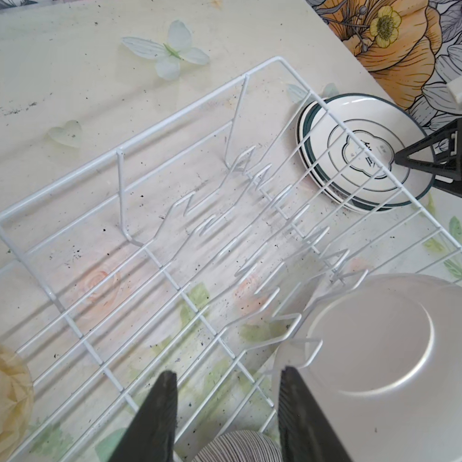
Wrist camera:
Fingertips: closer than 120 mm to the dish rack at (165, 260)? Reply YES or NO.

NO

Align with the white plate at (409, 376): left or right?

right

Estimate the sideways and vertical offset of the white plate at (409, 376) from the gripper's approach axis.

120 mm right / 96 mm down

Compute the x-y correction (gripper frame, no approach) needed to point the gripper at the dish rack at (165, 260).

62 mm left / 96 mm down

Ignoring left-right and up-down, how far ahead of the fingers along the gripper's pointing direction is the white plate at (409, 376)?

75 mm

